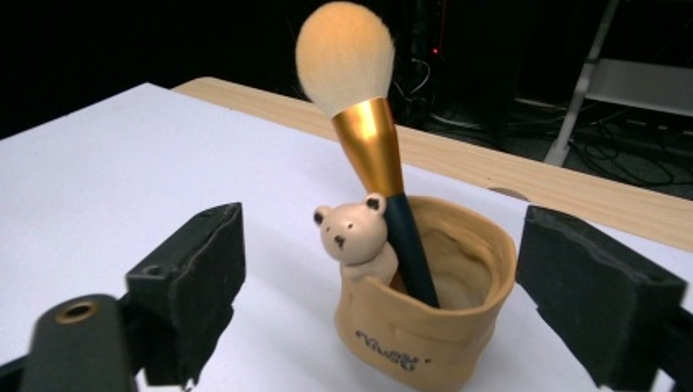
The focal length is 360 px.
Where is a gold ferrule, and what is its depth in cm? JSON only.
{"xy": [365, 124], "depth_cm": 16.7}
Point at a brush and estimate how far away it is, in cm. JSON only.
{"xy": [345, 49], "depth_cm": 15.9}
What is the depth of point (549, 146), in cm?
161.5
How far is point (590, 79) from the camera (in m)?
1.31
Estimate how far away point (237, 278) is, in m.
0.09
